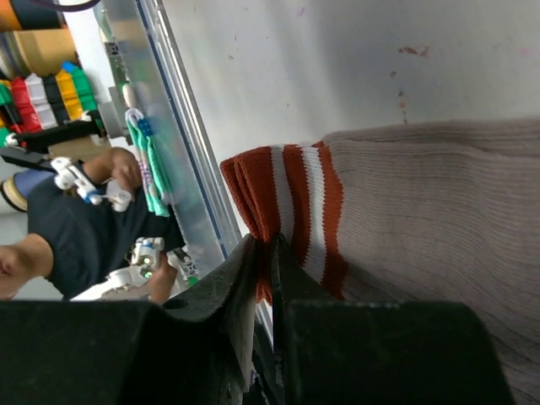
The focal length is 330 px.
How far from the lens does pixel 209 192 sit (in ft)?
1.121

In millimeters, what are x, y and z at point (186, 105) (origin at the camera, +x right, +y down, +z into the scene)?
(-84, -89, 310)

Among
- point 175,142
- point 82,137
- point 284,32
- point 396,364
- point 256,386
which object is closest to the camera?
point 396,364

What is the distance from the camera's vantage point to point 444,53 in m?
0.072

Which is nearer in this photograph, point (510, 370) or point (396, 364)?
point (396, 364)

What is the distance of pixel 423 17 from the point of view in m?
0.074

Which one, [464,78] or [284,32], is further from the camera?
[284,32]

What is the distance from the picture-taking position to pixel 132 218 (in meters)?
1.111

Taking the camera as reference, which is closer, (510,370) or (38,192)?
(510,370)

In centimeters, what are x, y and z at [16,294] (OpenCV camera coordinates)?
(-78.3, 28.3, 98.6)

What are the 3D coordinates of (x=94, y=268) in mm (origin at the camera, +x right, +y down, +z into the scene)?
(-608, 227, 1100)

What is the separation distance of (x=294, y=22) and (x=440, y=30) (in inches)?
2.44

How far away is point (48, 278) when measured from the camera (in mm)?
1073

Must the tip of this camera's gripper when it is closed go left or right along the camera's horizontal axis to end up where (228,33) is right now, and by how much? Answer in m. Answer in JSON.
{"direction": "left", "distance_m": 0.020}

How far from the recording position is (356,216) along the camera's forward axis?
0.370ft

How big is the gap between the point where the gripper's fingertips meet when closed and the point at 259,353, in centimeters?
23.2

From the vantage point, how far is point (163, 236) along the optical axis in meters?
1.153

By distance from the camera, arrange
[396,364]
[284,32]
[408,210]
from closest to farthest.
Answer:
[396,364]
[408,210]
[284,32]

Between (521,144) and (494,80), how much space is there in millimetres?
14

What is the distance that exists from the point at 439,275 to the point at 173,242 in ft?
3.816

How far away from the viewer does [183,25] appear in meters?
0.244

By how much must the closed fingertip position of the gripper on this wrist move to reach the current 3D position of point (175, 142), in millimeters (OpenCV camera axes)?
(-133, -98, 300)

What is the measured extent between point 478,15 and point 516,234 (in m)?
0.044

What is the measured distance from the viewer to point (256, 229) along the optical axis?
0.449ft

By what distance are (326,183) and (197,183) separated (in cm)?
25.5

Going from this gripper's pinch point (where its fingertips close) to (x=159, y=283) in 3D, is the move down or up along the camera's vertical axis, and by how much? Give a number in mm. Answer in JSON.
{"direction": "down", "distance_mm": 244}

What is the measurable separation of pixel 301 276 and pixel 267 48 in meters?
0.100
